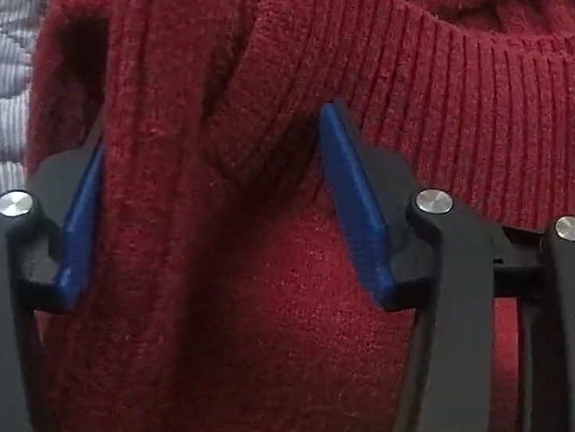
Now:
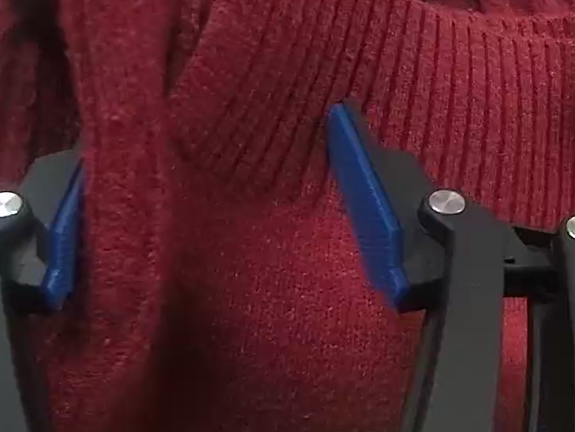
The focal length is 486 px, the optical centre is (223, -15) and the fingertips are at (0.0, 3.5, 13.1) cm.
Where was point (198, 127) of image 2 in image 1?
[238, 146]
